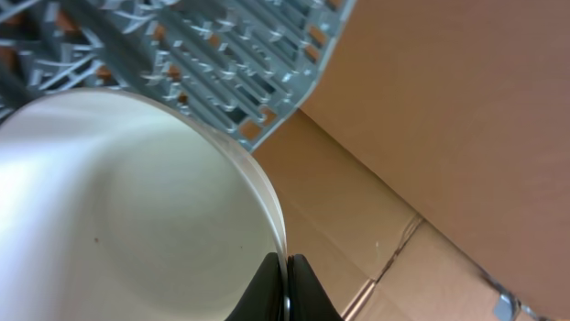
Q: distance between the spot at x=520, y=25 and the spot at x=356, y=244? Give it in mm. 538 millimetres.
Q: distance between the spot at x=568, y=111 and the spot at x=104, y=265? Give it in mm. 462 millimetres.
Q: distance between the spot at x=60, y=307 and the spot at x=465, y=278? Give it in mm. 839 millimetres.
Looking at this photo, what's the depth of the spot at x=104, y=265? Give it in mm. 136 millimetres.
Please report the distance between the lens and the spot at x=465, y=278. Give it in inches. 28.5 inches.
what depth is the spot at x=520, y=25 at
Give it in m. 0.304 metres.
